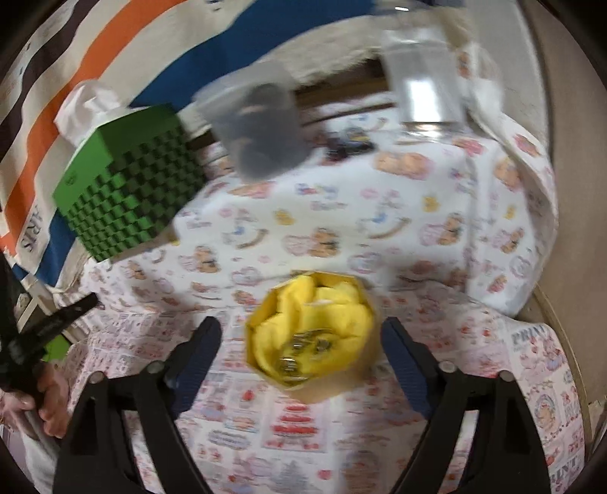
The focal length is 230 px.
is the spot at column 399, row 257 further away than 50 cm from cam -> No.
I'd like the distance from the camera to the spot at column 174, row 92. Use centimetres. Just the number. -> 20.4
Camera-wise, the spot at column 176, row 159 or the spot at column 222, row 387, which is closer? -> spot at column 222, row 387
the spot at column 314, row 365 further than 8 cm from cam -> Yes.
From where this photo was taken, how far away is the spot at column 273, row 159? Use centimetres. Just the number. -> 19.4
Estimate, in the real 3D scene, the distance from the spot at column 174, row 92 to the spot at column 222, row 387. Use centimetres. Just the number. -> 34.9
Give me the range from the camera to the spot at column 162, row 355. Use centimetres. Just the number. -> 25.9
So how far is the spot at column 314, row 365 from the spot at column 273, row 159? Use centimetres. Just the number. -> 18.0
